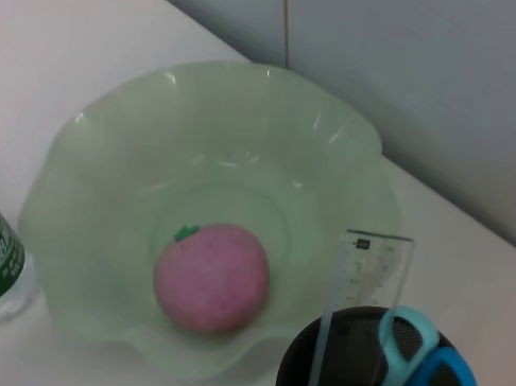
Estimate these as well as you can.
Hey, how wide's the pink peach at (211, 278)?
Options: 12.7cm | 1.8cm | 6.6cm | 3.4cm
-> 6.6cm
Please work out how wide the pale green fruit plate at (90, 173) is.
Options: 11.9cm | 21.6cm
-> 21.6cm
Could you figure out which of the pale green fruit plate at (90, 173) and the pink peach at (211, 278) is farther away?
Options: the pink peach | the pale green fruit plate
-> the pale green fruit plate
